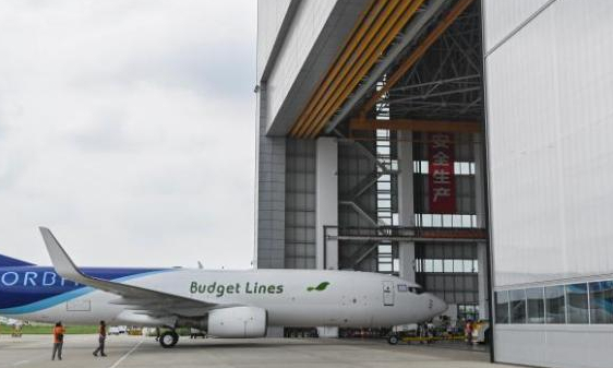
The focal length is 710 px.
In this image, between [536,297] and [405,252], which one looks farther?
[405,252]

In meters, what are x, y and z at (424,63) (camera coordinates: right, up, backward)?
(6.51, 6.60, -38.69)

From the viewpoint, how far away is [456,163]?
49.3 meters

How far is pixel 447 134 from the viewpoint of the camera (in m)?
46.6

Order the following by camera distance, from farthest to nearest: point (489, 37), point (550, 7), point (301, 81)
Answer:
point (301, 81), point (489, 37), point (550, 7)

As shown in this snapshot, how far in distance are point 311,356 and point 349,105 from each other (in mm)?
20043

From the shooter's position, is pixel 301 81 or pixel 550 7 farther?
pixel 301 81

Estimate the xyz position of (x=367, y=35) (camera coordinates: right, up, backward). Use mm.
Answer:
(2501, 6123, -29087)

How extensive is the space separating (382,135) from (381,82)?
963 cm

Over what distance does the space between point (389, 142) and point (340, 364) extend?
3070cm

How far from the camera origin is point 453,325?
1822 inches

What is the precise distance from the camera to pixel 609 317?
45.4ft

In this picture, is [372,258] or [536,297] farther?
[372,258]

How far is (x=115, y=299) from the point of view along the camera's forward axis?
2729cm

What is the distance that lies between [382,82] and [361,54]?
6.93 m

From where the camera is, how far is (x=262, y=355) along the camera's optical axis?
22712mm

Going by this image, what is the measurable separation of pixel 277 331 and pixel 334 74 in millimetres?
16580

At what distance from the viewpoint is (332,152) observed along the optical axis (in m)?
45.9

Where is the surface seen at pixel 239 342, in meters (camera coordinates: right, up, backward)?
(-3.18, -7.52, -33.78)

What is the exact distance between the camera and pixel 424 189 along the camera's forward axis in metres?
48.0

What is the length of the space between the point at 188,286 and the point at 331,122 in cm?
1845

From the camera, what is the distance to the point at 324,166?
4570 centimetres

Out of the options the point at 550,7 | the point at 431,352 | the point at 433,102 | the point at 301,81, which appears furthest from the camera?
the point at 433,102
